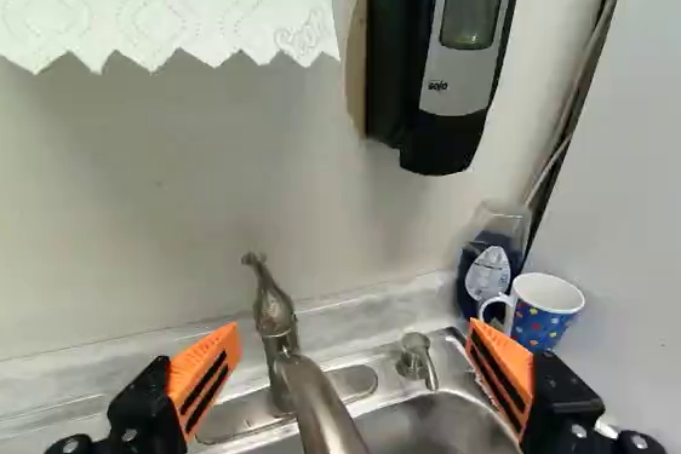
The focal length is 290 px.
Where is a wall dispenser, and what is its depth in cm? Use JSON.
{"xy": [440, 12], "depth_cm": 23.5}
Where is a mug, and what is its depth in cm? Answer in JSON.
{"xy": [545, 303], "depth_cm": 40.5}
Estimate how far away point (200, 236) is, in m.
0.364
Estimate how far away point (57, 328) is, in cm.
36.5
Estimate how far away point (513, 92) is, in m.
0.388
